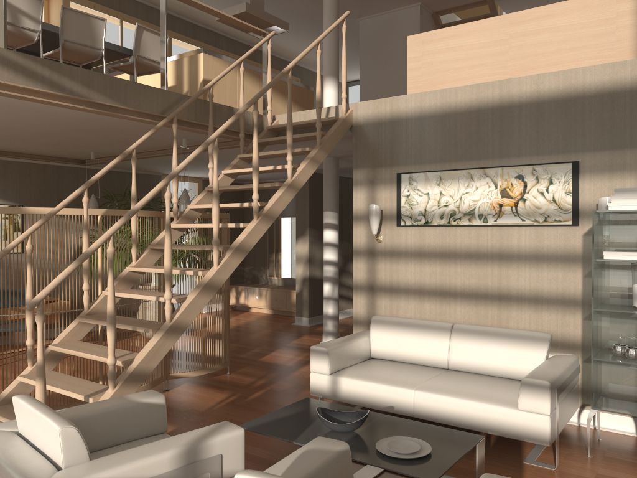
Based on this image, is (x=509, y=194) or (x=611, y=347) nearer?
(x=611, y=347)

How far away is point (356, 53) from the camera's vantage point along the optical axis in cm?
1132

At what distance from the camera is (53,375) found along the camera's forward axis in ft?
12.1

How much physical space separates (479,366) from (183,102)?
338 centimetres

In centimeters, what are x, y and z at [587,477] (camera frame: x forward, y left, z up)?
(329, -161, -142)

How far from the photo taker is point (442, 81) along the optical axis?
5.00m

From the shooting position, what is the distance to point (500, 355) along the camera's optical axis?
4049 mm

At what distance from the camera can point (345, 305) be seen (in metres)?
9.34

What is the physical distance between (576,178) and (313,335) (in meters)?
4.46

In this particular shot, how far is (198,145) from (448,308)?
11.4ft

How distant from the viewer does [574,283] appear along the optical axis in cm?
420

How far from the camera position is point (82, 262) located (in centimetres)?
306

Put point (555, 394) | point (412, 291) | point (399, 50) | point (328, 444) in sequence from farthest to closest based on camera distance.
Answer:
point (399, 50)
point (412, 291)
point (555, 394)
point (328, 444)

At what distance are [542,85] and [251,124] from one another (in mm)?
2826

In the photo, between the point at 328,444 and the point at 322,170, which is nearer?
the point at 328,444

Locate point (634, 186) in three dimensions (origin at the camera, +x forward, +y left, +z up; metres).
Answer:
(3.97, -2.27, 0.38)

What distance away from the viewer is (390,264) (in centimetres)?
512

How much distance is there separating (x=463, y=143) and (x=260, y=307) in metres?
5.87

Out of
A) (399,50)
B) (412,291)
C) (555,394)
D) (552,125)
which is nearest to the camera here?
(555,394)

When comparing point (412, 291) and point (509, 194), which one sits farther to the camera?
point (412, 291)

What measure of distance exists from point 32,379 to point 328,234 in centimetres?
411

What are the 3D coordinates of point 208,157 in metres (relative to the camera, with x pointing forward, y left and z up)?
(7.06, 1.41, 1.04)

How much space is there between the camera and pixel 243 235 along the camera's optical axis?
13.5ft
